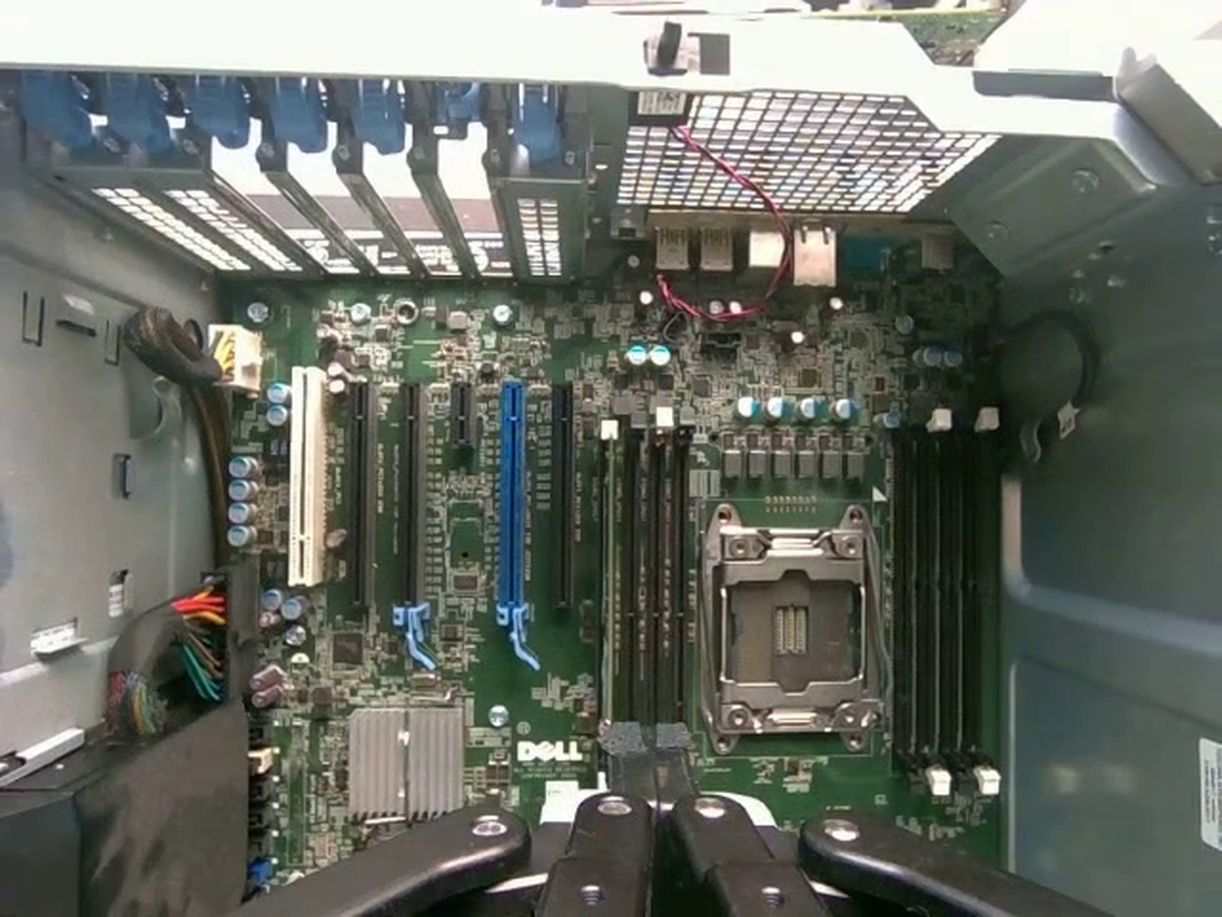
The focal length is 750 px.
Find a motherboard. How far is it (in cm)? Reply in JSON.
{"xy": [558, 520], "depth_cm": 30.6}
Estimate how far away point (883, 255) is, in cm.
31.9
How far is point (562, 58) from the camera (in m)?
0.165
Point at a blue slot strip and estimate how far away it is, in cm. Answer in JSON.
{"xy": [218, 106], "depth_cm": 19.0}
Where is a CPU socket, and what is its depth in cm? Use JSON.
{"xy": [791, 631], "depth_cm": 31.5}
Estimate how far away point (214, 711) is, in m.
0.259
